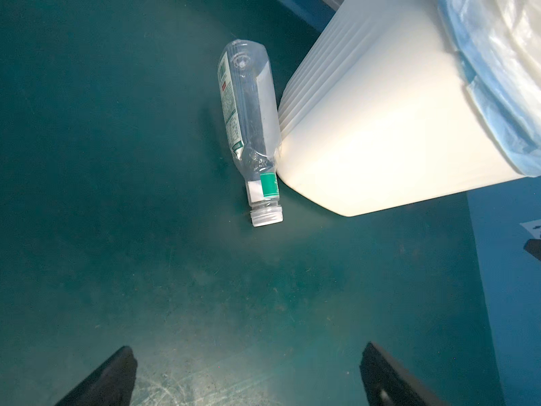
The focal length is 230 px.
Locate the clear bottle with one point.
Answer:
[250,116]

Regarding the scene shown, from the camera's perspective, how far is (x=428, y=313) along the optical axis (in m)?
0.466

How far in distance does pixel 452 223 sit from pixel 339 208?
1.421ft

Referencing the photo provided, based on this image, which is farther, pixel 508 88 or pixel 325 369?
pixel 325 369

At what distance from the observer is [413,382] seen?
70 millimetres

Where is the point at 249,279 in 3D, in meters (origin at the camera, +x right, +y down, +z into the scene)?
(-0.028, 0.091, 0.279)

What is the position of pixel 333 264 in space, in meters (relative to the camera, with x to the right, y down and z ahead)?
(0.097, 0.092, 0.362)

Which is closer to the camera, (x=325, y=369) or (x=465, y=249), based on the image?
(x=325, y=369)

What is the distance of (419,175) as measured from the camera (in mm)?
261

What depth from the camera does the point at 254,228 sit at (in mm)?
301

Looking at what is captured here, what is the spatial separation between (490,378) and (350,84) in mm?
702

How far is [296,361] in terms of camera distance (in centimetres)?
28.3

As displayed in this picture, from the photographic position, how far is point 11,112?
195mm

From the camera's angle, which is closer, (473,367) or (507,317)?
(473,367)

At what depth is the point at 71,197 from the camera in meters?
0.202

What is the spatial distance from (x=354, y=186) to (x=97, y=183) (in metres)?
0.298

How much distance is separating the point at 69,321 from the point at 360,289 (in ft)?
1.269

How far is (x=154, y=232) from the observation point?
233mm
